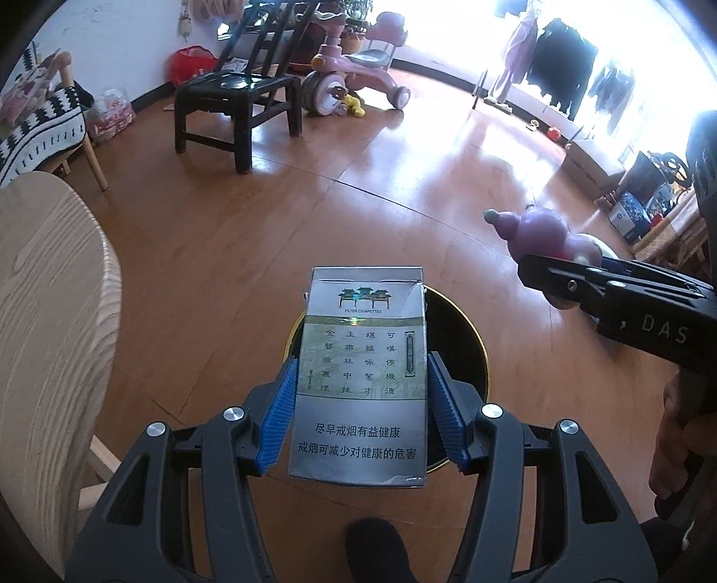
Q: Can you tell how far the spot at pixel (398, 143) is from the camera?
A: It's about 107.4 cm away.
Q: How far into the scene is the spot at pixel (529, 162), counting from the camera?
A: About 136.6 cm.
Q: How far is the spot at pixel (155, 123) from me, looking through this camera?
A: It's 97.0 cm away.
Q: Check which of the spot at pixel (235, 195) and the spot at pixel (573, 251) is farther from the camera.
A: The spot at pixel (235, 195), I'd say.
